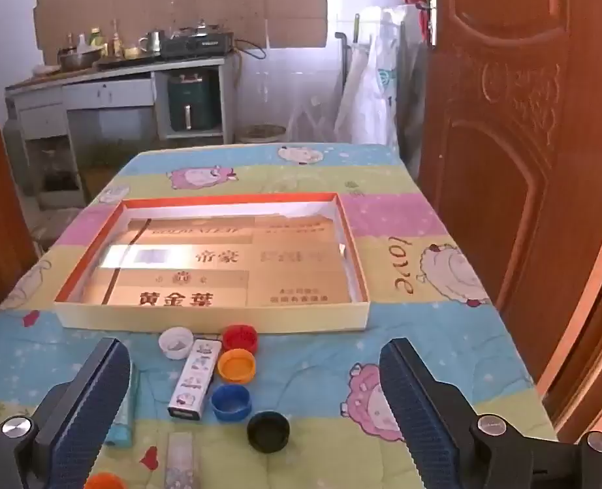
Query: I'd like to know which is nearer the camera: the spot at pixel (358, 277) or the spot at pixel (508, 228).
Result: the spot at pixel (358, 277)
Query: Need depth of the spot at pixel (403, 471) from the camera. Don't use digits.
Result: twenty-four centimetres
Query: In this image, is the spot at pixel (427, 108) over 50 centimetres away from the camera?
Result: yep
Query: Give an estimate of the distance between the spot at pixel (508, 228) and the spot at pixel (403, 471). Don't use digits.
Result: sixty-seven centimetres
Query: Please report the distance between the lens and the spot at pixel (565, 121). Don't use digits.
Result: fifty-four centimetres
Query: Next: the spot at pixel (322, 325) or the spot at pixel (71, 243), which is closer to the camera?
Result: the spot at pixel (322, 325)
